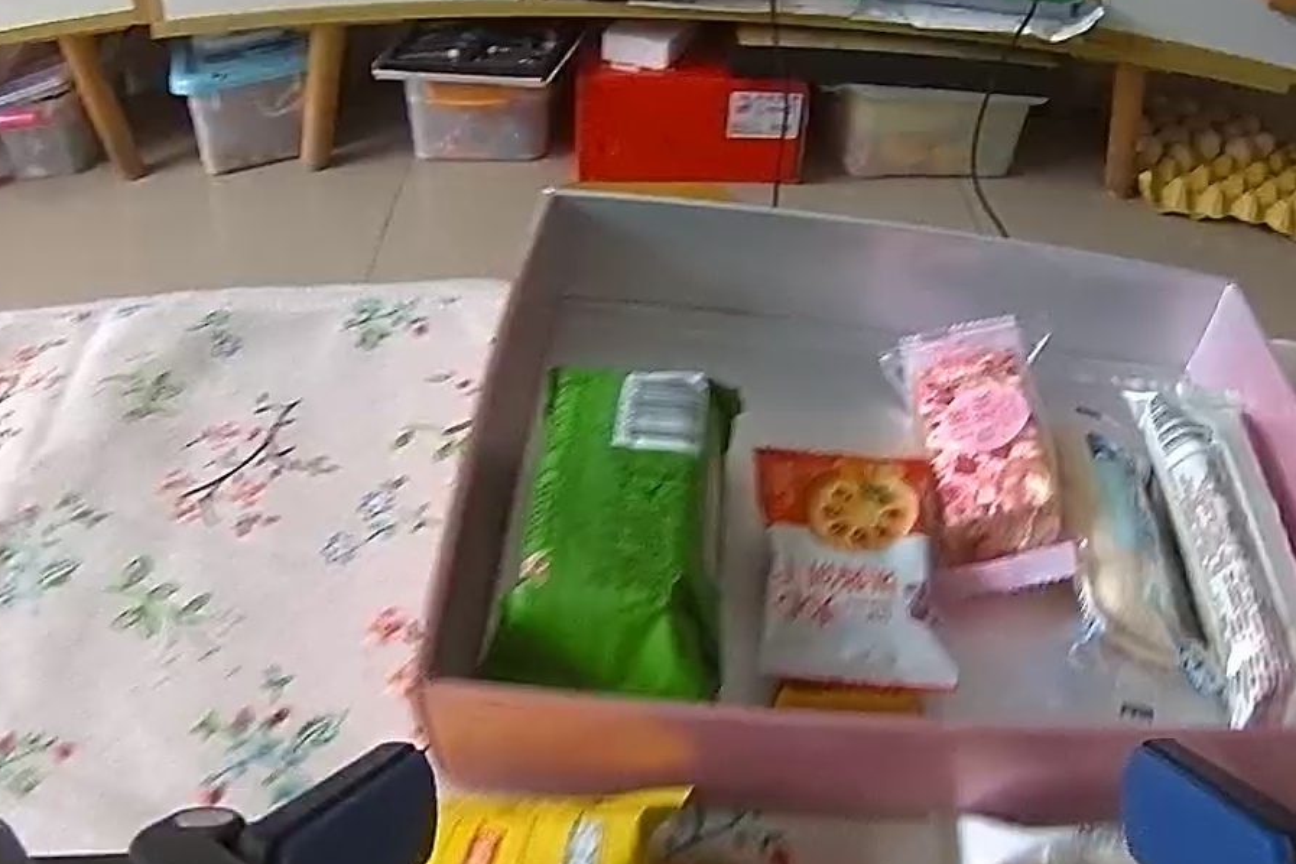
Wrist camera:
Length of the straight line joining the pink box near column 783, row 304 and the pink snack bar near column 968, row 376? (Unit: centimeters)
8 centimeters.
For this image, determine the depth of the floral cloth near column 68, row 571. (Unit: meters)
0.26 meters.
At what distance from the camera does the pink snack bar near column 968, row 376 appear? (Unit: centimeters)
33 centimeters.
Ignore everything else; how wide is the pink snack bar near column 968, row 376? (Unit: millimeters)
35 millimeters.
